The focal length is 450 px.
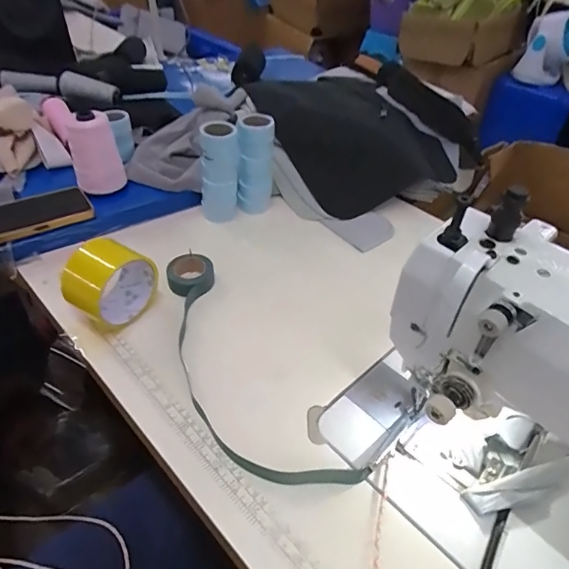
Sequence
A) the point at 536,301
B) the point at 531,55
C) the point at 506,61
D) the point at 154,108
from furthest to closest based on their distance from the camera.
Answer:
1. the point at 506,61
2. the point at 531,55
3. the point at 154,108
4. the point at 536,301

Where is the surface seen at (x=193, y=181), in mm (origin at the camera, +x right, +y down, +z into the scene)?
(-139, -157, 691)

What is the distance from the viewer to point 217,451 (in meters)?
0.42

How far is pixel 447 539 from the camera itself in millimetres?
371

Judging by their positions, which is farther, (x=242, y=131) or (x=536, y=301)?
(x=242, y=131)

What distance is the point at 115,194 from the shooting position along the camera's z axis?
2.271 feet

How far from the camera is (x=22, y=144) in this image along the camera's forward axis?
0.73 meters

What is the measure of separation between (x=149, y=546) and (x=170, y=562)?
0.129ft

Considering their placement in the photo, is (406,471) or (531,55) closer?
(406,471)

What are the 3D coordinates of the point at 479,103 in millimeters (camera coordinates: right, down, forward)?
(1068, -990, 2489)

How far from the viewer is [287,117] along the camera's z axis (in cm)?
72.2

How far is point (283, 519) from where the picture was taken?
377 millimetres

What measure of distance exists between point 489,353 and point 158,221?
53.7 centimetres

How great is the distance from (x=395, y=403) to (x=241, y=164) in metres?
0.40

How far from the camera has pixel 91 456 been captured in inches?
39.53

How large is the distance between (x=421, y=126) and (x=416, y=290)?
0.59m

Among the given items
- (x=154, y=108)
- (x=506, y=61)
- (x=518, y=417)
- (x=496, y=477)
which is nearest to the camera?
(x=496, y=477)

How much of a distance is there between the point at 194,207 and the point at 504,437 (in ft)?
1.71

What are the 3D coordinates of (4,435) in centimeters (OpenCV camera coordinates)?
(-59.2, 32.0, 96.1)

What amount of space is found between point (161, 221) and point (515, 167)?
2.802 ft

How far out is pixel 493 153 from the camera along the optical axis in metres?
1.07

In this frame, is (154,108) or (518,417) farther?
(154,108)

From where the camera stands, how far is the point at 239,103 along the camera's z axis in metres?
0.80
